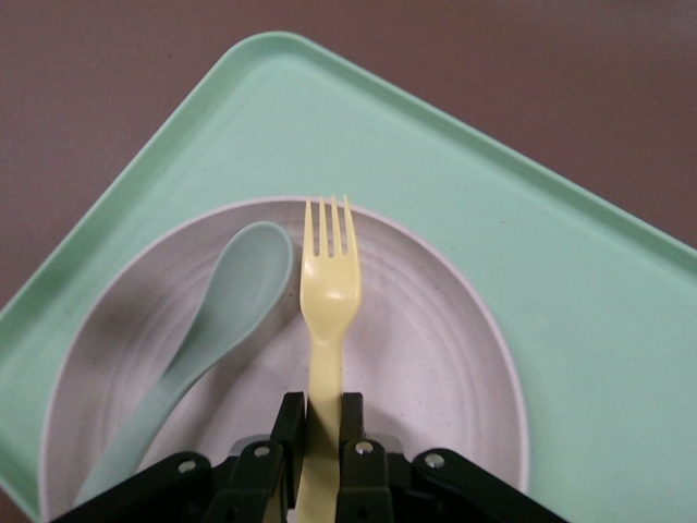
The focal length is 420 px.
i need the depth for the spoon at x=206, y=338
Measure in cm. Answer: 19.3 cm
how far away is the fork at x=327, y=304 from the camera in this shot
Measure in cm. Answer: 16.7 cm
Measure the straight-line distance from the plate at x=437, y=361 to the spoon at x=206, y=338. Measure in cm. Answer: 10.7 cm
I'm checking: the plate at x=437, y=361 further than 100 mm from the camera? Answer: Yes
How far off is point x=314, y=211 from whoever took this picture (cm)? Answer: 18.7 cm
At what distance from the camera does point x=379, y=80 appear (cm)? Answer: 22.8 cm
